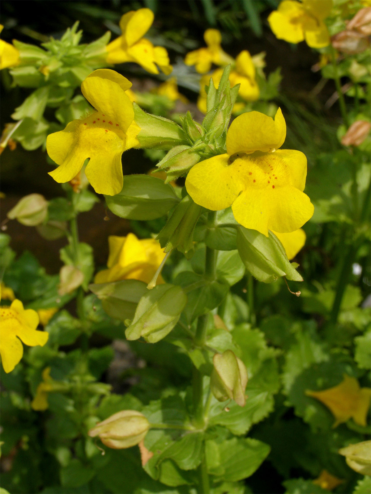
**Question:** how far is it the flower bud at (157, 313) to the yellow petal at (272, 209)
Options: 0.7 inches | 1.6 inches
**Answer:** 1.6 inches

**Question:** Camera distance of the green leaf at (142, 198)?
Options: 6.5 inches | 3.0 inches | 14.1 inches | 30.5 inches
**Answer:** 6.5 inches

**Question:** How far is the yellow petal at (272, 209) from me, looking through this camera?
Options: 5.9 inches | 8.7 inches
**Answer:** 5.9 inches

